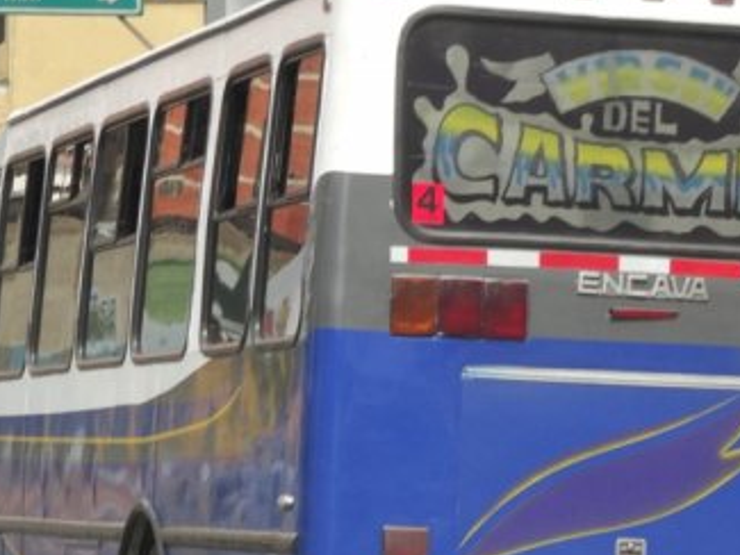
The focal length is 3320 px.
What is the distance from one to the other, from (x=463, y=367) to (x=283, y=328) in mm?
746

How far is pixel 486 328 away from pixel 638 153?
2.82ft

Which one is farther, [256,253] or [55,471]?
[55,471]

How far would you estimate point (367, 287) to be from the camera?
11730 mm

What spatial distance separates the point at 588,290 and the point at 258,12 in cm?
193

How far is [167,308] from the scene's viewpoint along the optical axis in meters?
13.8

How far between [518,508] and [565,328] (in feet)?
2.19

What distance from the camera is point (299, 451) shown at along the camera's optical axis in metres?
11.8

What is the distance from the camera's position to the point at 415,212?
11.8 metres

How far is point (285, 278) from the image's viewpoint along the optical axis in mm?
12241

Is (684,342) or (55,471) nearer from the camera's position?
(684,342)

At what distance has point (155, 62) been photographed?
1448cm

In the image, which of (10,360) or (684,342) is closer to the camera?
(684,342)

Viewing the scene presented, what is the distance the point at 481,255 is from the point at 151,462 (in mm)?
2590

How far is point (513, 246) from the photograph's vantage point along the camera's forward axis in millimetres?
11864

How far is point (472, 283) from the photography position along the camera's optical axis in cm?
1182

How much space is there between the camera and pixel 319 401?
1170cm

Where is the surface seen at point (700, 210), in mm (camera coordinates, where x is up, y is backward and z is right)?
(244, -12067, 1198)

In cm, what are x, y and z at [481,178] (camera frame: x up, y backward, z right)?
(35, -1189, 40)

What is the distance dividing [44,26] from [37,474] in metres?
58.4

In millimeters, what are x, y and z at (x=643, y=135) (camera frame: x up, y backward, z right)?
(513, -12005, 986)
